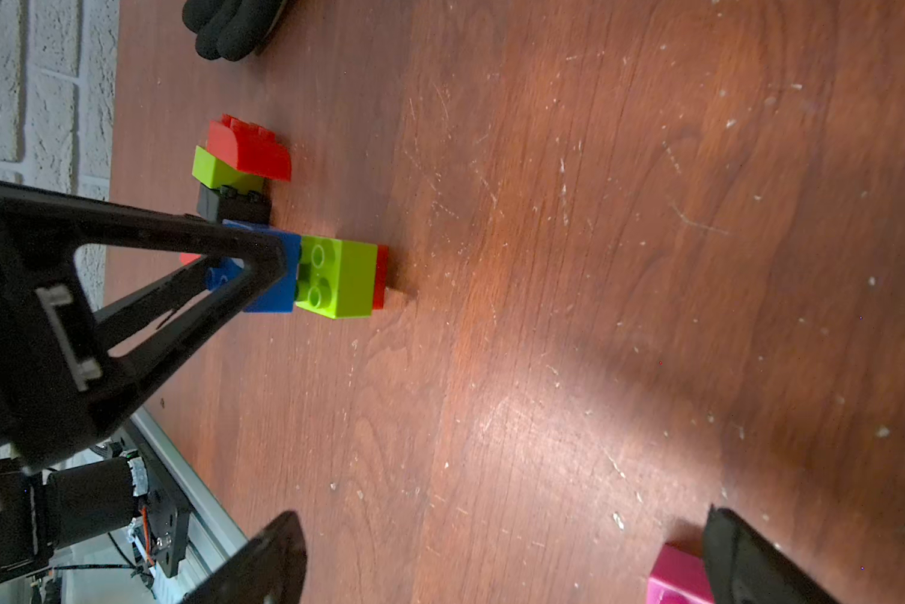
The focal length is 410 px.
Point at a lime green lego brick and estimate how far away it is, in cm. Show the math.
Pixel: (337, 263)
Edges: (298, 274), (374, 283)
Apparent size = √((374 − 298)² + (283 − 274)²) = 77 px
Real size ≈ 3.3 cm
Distance from the camera = focal length × real size ÷ apparent size = 410 × 3.3 ÷ 77 = 17.6 cm
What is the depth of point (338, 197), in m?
0.226
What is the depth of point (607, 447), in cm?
14.4
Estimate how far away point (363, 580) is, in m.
0.221
